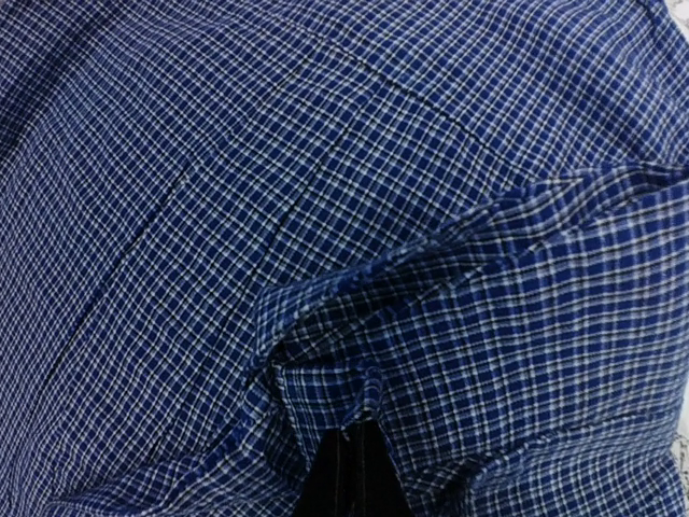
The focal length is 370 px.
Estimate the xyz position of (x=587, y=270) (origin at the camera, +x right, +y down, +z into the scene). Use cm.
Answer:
(9.0, 0.5, 11.2)

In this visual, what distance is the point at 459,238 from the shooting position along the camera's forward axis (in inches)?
4.61

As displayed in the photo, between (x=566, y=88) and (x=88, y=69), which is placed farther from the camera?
(x=88, y=69)

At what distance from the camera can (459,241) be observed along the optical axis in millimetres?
118

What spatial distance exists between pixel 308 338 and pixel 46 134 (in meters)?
0.195

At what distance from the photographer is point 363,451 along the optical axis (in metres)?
0.076

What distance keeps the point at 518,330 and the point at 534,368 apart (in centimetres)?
1.7

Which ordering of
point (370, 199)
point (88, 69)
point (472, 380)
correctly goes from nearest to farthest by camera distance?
point (472, 380), point (370, 199), point (88, 69)

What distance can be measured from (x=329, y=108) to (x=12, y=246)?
7.72 inches

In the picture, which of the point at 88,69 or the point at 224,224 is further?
the point at 88,69

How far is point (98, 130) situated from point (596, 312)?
9.57 inches

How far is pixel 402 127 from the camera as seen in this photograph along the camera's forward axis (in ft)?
0.472

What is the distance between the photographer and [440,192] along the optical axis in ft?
0.453

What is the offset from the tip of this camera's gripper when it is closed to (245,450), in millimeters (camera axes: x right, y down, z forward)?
(-34, 20, 29)

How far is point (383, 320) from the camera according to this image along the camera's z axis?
127 mm

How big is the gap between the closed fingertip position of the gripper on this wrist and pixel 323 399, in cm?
2.6

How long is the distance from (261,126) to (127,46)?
109 millimetres

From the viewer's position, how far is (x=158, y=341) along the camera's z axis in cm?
14.3

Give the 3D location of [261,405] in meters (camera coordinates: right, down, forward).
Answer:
(-0.027, 0.054, 0.126)

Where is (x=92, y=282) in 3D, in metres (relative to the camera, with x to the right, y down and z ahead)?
(-0.116, 0.013, 0.151)

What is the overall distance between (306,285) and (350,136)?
0.064 meters

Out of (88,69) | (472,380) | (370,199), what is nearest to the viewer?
(472,380)

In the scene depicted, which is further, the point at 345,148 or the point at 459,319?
the point at 345,148

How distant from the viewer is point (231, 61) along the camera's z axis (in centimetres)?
15.7

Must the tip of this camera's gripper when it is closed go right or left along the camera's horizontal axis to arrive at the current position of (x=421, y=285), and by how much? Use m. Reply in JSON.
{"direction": "right", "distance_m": 0.028}

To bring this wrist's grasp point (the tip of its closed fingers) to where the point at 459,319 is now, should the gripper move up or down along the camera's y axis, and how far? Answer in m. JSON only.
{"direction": "up", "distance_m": 0.030}

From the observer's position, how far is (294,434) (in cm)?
12.5
